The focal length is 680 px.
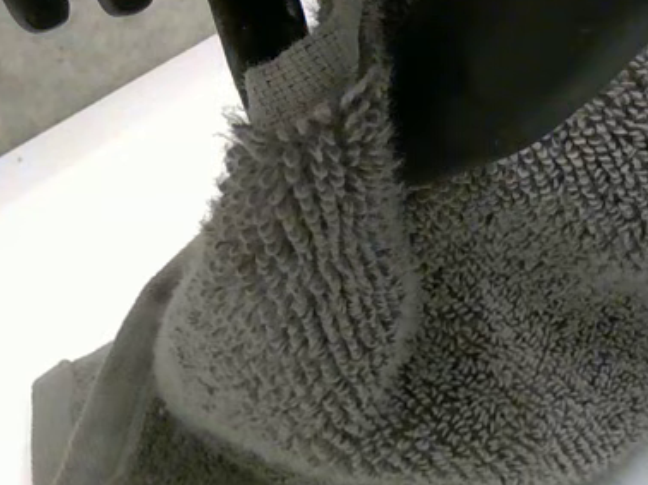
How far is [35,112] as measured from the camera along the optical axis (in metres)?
0.686

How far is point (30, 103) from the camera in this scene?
680mm

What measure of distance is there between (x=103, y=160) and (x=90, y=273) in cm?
17.2

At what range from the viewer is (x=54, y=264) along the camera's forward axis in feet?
1.538

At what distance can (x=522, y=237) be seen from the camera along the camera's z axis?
0.142 m

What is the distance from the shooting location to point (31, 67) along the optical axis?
67.5 centimetres

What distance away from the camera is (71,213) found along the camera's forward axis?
20.66 inches

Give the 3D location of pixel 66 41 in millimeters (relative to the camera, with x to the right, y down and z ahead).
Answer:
(-272, -211, 693)

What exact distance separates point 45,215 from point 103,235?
2.97 inches

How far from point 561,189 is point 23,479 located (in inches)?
11.07

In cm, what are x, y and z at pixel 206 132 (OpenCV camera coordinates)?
(-10.4, -9.8, 59.3)

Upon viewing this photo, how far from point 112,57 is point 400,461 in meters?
0.688

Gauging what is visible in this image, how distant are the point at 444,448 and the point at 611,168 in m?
0.067

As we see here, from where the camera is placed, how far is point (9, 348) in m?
0.402

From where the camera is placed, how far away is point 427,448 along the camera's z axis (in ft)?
0.460

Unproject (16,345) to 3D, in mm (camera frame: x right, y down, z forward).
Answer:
(-183, 61, 402)

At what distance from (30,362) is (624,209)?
34.6cm

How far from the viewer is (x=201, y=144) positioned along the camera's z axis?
576 mm
